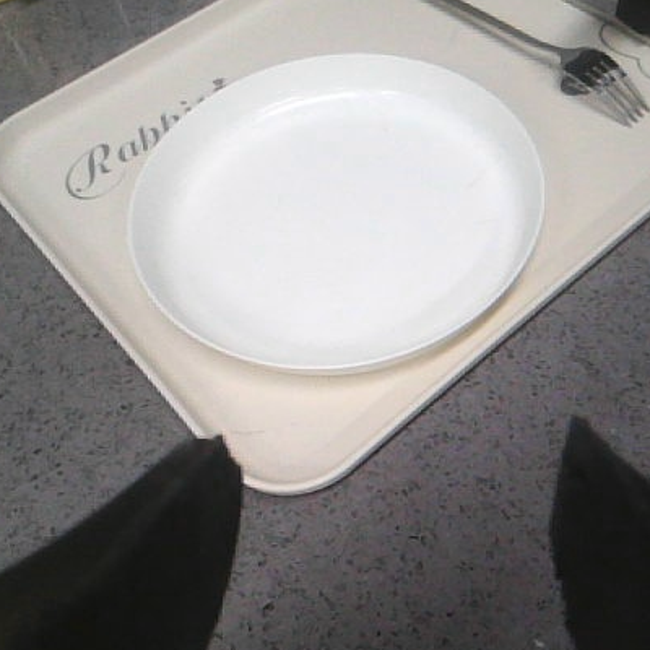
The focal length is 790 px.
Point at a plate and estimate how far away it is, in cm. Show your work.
Location: (342, 207)
Opposite edges: (130, 213), (541, 213)
Apparent size = 541 - 130 = 411 px
True size ≈ 18.1 cm
Distance = focal length · true size / apparent size = 790 · 18.1 / 411 = 34.8 cm
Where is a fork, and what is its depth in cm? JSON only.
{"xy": [587, 69], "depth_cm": 40.6}
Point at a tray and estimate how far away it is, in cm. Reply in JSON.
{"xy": [60, 163], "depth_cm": 40.2}
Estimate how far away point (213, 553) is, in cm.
10.8
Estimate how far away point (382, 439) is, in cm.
30.0
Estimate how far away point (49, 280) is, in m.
0.363
